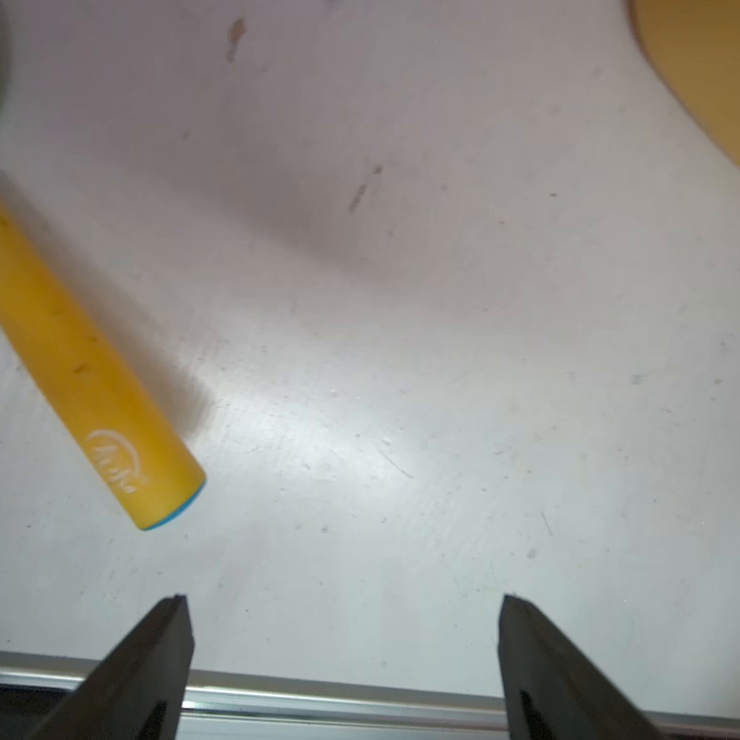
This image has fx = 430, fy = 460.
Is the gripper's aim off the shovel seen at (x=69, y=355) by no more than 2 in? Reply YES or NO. NO
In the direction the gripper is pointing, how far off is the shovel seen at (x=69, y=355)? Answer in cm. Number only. 4.9
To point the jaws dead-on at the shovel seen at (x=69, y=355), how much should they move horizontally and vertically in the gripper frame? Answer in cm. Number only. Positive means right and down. (-7.6, -3.9)
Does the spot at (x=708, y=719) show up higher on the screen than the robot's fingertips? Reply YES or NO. NO
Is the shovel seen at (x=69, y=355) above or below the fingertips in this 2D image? above
